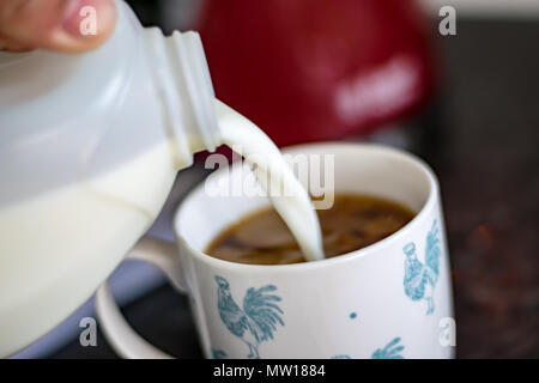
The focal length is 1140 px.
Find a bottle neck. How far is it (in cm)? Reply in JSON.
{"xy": [183, 91], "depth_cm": 32.6}
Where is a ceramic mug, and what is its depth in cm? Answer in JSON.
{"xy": [316, 291], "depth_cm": 35.2}
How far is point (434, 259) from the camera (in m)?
0.371
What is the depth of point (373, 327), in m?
0.360
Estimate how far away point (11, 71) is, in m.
0.330
